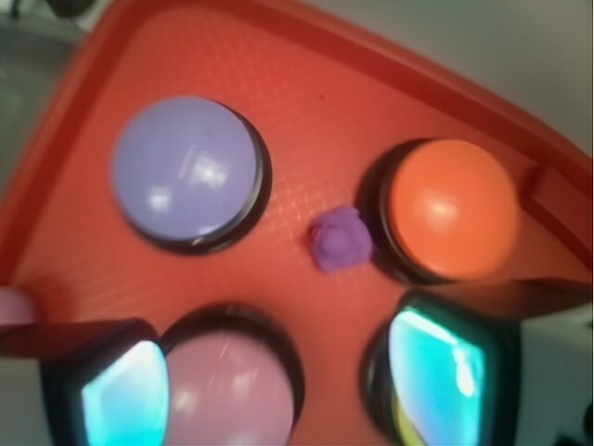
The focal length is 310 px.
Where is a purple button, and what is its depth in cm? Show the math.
Location: (184, 173)
Edges: (112, 172), (263, 172)
Size in pixels = 263 − 112 = 151 px
Physical size ≈ 7.3 cm
Depth = focal length × physical size / size in pixels = 310 × 7.3 / 151 = 15.0 cm
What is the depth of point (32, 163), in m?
0.16
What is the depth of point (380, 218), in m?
0.16
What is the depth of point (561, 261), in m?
0.19
